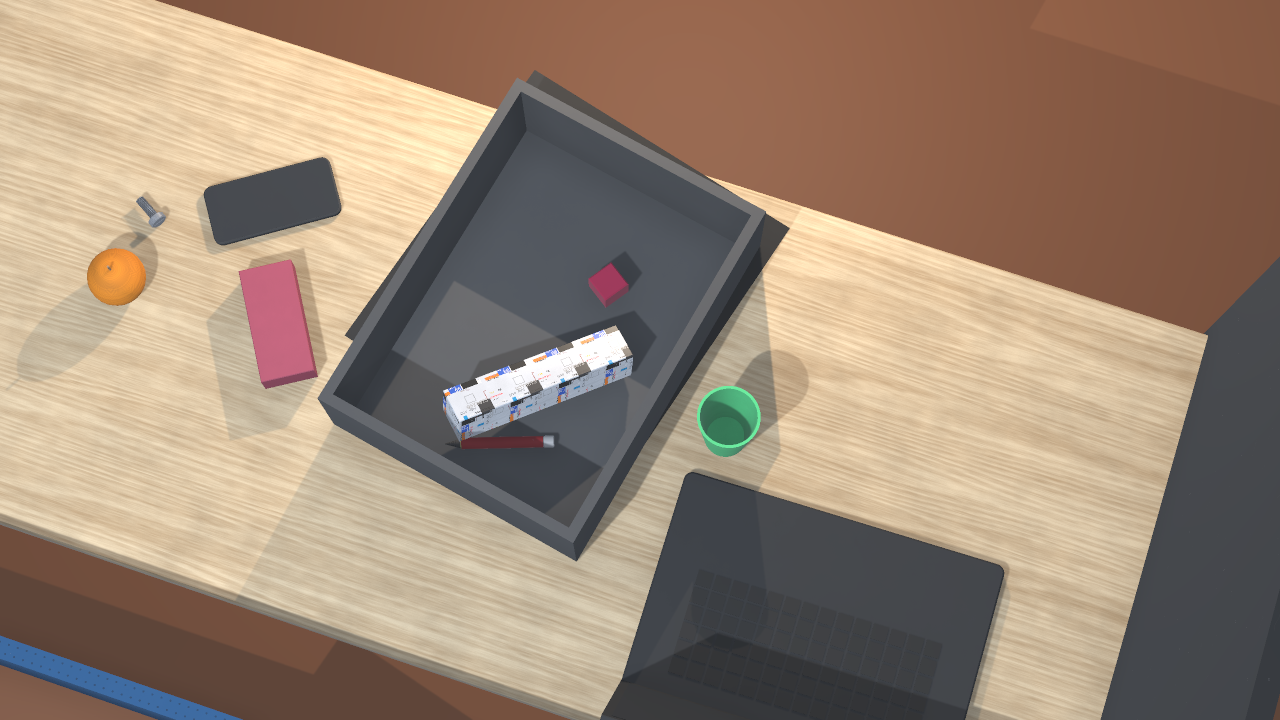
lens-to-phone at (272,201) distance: 2.3 metres.
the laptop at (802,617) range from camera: 2.2 metres.
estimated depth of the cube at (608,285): 2.3 metres.
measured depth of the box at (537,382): 2.2 metres.
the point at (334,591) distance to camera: 2.2 metres.
